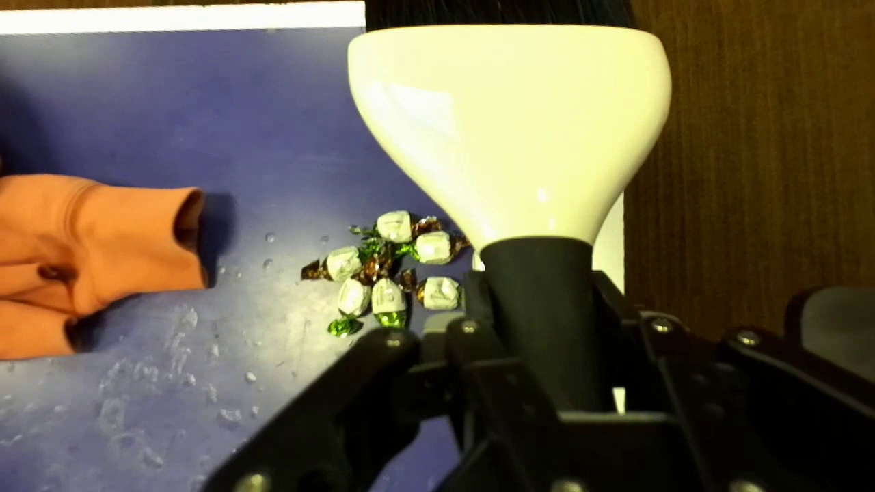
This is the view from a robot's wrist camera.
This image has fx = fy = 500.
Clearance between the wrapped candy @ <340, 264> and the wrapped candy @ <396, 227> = 2 centimetres
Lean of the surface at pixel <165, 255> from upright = 46°
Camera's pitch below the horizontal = 82°
